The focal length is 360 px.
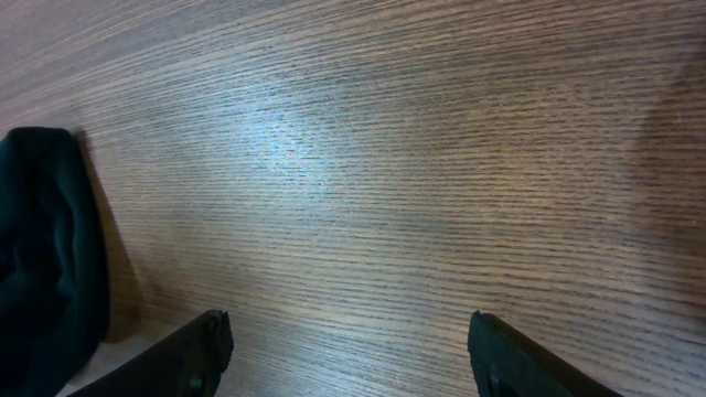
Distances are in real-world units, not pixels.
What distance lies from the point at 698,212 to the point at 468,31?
90 millimetres

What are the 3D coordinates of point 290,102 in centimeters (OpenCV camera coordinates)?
(-2.7, -4.4, 16.4)

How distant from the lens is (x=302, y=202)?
0.167 meters

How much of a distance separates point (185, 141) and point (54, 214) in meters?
0.144

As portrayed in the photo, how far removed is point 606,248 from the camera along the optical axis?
4.54 inches

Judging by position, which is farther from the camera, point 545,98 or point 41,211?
point 41,211

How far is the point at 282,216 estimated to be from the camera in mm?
173

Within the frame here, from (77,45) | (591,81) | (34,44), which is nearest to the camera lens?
(591,81)

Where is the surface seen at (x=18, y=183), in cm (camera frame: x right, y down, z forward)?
(-23.8, -1.0, 25.5)

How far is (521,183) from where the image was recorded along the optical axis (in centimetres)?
12.4

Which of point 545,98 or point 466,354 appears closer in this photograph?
point 545,98

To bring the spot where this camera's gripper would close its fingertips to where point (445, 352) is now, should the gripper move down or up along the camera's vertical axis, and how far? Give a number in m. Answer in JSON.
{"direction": "down", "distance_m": 0.028}

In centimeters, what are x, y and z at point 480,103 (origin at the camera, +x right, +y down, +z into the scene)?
(4.7, -3.4, 12.7)

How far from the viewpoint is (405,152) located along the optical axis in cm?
14.2

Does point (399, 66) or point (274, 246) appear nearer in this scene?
point (399, 66)

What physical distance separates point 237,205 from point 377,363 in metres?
0.103

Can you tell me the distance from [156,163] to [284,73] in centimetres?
10.4

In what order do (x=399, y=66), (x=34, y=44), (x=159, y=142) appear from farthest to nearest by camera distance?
(x=34, y=44), (x=159, y=142), (x=399, y=66)

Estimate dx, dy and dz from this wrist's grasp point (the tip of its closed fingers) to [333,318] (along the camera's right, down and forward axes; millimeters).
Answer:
(-7, 22, 72)

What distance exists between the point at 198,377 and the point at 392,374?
0.102 metres

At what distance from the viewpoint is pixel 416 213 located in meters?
0.143

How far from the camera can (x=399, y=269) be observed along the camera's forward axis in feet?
0.488

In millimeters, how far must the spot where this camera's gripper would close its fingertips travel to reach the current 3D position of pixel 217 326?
33

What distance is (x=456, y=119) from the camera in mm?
132

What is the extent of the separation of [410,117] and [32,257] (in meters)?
0.298

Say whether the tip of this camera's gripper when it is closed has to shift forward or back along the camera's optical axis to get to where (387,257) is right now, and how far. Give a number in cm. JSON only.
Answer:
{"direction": "forward", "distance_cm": 5.6}

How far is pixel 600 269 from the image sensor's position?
0.383 feet
